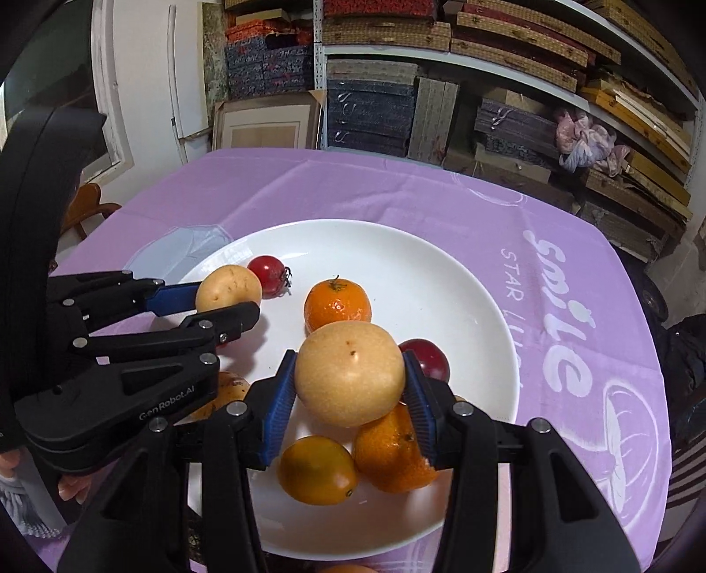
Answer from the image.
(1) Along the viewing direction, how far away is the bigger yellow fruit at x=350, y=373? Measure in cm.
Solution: 9.6 cm
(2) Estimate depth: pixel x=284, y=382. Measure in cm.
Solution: 9.4 cm
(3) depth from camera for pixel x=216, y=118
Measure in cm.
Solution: 113.2 cm
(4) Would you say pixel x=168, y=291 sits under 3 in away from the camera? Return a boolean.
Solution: false
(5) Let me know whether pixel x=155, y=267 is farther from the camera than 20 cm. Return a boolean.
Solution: true
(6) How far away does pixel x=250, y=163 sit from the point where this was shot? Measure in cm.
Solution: 48.5 cm
